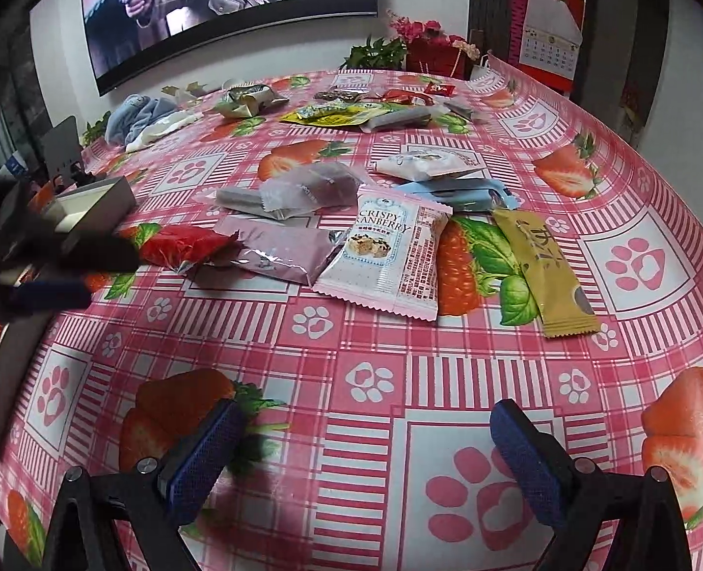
how far is the yellow packet near (333,116) from the gold packet near (544,268) in real life
[m] A rough figure will do.
0.29

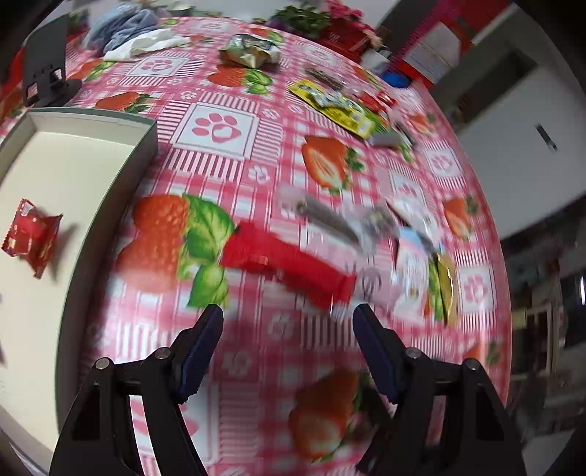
how far is the red snack packet near (286,267) from the grey box near (146,146) in real life
[m] A rough figure will do.
0.14

